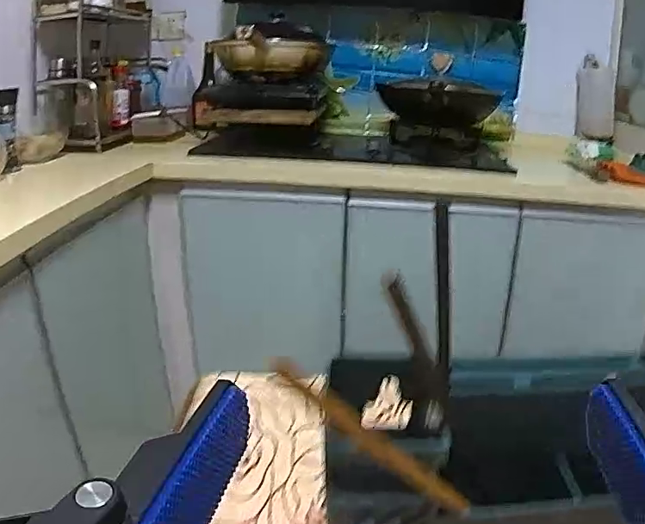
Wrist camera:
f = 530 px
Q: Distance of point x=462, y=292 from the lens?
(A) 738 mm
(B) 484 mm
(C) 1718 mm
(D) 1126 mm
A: D
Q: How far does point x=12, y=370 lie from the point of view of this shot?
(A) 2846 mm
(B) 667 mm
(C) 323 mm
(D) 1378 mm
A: B
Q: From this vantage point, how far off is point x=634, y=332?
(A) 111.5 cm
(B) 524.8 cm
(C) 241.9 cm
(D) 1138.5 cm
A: A
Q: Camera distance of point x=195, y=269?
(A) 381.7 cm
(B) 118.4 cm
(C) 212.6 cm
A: B
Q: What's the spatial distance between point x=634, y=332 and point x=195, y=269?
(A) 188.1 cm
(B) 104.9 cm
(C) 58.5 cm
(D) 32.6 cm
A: B
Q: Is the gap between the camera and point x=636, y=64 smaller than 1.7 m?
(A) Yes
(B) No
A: A
